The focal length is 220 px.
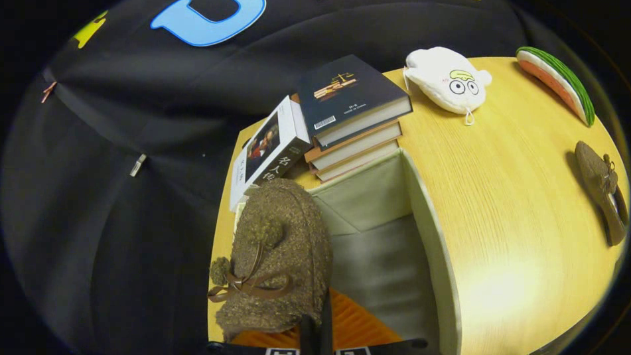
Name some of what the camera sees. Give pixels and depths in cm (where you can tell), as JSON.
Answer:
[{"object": "wooden table", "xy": [503, 221], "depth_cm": 21.7}, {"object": "watermelon-slice toy", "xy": [557, 82]}, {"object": "open storage box", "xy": [432, 233]}, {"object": "white plush toy", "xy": [448, 82], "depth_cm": 31.1}]

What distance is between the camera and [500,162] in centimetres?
26.6

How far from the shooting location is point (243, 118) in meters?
0.756

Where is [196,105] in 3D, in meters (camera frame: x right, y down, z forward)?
(-0.426, -0.314, 0.665)

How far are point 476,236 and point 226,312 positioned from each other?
1.002 feet

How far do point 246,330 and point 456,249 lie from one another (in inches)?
10.85

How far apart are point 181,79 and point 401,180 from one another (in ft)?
2.498

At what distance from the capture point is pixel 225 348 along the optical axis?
54mm

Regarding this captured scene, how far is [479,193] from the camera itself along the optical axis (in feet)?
0.857

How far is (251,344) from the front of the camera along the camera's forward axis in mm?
66

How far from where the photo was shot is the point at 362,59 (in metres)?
0.601

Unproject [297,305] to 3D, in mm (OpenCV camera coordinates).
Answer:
(-10, 77, 96)

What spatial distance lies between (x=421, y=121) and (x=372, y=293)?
37.4cm

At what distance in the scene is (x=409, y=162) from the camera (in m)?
0.169

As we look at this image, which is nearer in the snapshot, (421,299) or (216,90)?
(421,299)

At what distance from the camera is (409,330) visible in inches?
7.53

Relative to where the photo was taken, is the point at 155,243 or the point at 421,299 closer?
the point at 421,299

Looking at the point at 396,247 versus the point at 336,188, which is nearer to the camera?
the point at 336,188
